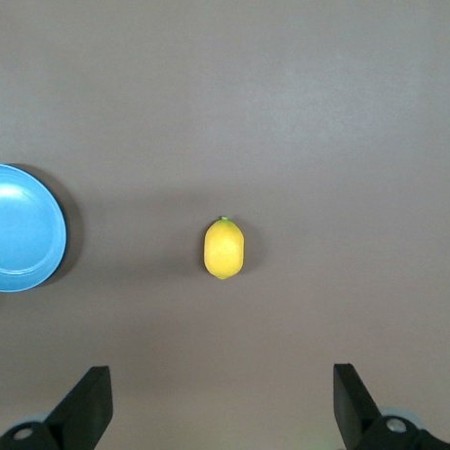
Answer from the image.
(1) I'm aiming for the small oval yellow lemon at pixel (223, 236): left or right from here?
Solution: left
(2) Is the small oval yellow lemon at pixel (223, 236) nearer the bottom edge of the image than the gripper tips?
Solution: no
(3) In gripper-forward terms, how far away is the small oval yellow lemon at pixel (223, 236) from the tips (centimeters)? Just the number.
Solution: 36.8
